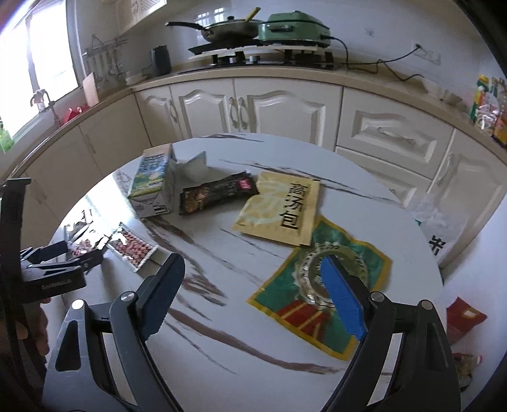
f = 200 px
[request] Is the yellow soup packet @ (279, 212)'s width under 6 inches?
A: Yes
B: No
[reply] A
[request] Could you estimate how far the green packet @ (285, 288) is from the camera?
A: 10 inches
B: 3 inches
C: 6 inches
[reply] C
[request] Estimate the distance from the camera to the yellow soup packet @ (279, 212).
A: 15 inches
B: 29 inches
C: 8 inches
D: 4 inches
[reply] C
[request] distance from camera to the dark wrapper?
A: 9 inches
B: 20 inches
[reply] A
